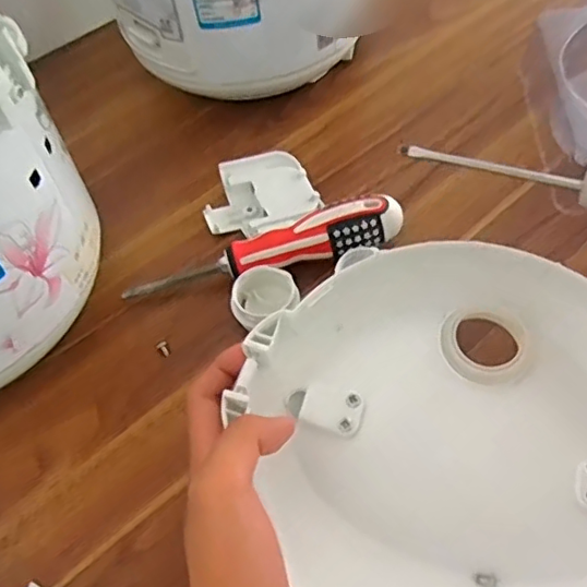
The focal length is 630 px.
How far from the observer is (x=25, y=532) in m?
0.33

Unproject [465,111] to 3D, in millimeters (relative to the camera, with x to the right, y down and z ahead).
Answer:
(135, -143, 495)

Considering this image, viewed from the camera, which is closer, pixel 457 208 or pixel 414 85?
pixel 457 208

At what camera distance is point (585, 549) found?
0.28 metres

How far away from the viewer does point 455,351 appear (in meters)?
0.31

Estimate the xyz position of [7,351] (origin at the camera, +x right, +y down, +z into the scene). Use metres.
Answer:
(-0.156, 0.032, 0.342)

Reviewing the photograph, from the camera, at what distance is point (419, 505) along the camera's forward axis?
0.30 metres

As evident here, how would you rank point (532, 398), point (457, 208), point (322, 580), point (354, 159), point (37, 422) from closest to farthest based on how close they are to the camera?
point (322, 580) → point (532, 398) → point (37, 422) → point (457, 208) → point (354, 159)

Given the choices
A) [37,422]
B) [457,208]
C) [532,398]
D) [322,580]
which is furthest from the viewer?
[457,208]

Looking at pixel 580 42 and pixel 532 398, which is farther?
pixel 580 42

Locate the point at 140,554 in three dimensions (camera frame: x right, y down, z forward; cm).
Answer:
(-7.8, 13.3, 32.0)

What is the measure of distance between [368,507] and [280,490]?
0.140 ft

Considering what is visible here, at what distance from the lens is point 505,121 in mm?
496

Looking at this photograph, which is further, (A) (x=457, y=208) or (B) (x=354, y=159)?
(B) (x=354, y=159)

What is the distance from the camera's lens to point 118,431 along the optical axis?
362 mm

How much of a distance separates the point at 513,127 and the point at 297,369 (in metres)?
0.29

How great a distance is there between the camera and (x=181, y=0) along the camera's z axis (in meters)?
0.44

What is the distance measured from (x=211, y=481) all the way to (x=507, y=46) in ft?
1.47

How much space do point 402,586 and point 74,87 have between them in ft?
1.57

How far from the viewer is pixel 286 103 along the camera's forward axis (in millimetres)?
523

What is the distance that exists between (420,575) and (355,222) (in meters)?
0.20

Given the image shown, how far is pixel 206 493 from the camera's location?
0.24 metres

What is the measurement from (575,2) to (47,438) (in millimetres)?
584
